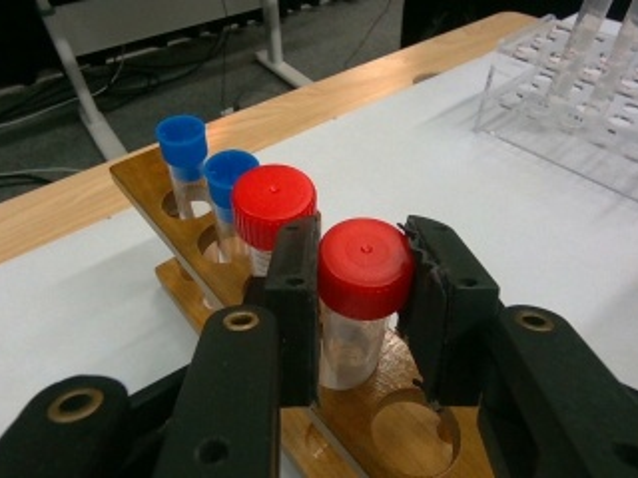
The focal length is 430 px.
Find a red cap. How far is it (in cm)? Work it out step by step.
Pixel: (365, 263)
Opposite edges: (366, 220), (366, 319)
Apparent size = 319 - 220 = 99 px
Real size ≈ 2.1 cm
Depth = focal length * real size / apparent size = 430 * 2.1 / 99 = 9.1 cm
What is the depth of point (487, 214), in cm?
29.1
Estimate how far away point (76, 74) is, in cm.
137.6
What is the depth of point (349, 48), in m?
1.97
